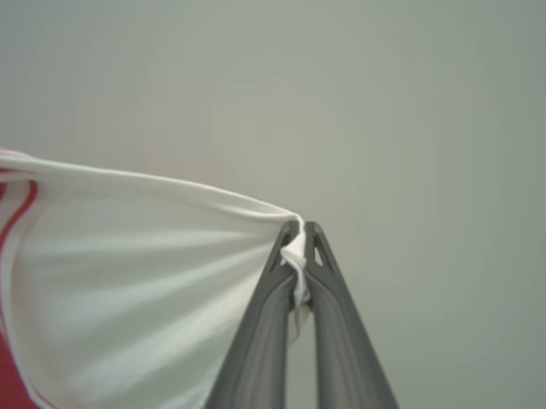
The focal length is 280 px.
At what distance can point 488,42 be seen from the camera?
26.5 centimetres

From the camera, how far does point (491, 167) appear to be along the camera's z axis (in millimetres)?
289

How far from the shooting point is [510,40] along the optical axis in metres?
0.26

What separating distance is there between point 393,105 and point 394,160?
5.9 cm

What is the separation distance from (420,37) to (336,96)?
10.4 cm

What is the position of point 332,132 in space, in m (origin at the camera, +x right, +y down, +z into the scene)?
(0.066, -0.081, 0.308)

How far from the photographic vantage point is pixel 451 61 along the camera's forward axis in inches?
10.82

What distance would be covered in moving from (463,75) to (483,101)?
3.5cm

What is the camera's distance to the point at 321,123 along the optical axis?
12.12 inches

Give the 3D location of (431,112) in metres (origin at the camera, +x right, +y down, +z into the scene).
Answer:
(0.171, -0.100, 0.289)

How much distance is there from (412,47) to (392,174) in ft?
0.44

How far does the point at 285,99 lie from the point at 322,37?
0.07 m

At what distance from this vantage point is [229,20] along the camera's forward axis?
0.30 m

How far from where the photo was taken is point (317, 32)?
288 millimetres

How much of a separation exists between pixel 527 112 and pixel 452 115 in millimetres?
78

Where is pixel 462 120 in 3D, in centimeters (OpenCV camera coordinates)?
(20.3, -9.1, 28.5)

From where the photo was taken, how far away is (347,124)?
0.30 meters

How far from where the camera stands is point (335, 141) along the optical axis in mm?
309
